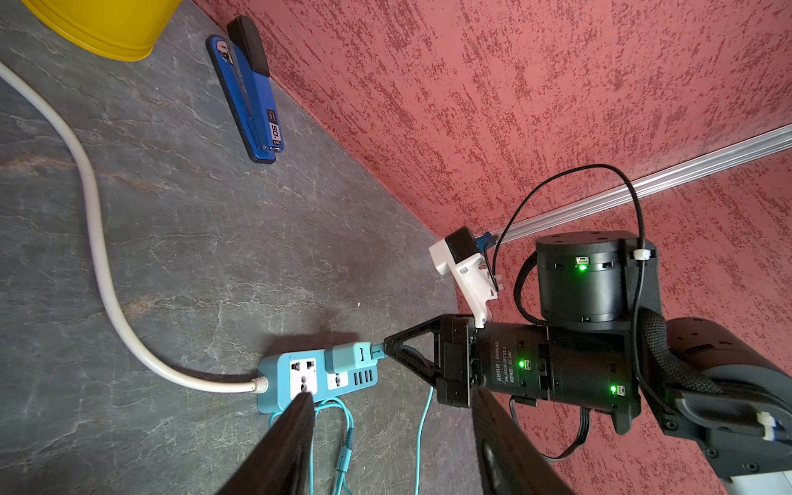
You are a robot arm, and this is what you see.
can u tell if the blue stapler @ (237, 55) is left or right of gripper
left
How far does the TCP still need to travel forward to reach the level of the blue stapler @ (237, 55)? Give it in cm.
32.8 cm
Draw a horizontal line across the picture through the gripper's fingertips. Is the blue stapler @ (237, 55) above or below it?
above
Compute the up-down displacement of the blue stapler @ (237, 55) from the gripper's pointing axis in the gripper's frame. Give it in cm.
up by 12.8 cm
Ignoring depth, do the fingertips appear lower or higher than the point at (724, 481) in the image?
higher
